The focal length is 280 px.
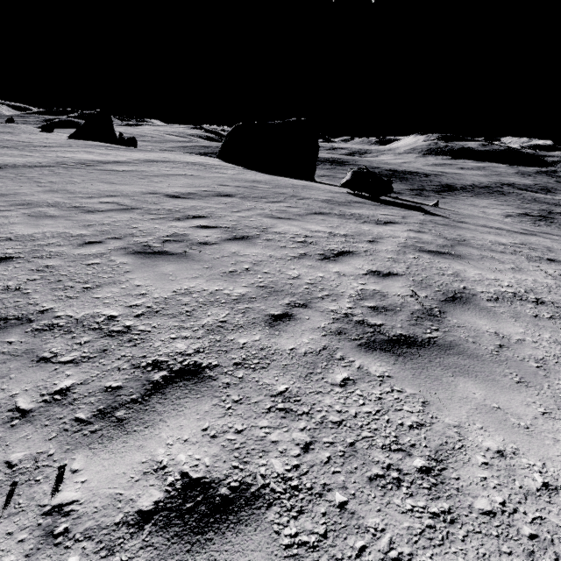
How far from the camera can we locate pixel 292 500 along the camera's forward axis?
1631 mm

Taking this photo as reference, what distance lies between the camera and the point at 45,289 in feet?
11.7

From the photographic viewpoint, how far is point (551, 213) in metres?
53.3

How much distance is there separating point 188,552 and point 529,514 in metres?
1.93

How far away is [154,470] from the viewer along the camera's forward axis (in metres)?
1.74

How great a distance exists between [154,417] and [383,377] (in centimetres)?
197

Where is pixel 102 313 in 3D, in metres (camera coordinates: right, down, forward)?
(-2.04, 0.38, 3.20)

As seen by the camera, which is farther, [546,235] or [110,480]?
[546,235]

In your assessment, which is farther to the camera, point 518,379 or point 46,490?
point 518,379

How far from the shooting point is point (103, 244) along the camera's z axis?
5.19 metres

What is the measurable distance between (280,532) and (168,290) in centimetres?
299

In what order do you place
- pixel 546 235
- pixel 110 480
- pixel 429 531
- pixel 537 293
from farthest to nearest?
1. pixel 546 235
2. pixel 537 293
3. pixel 110 480
4. pixel 429 531

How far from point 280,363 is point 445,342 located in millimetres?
1951

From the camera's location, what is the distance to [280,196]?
1193cm

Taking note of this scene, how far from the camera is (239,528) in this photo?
1499mm

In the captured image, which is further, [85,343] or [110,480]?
[85,343]

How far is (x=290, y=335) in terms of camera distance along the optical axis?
3080 millimetres

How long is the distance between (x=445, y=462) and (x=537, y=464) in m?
0.66

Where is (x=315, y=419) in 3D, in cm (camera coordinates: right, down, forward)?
(26, 106, 214)

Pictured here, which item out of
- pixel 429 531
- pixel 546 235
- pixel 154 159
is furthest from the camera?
pixel 154 159

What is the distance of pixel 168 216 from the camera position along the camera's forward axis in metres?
7.37

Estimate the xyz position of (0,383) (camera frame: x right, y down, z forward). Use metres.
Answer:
(-2.24, 0.82, 2.25)

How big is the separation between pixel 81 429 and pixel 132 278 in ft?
7.99
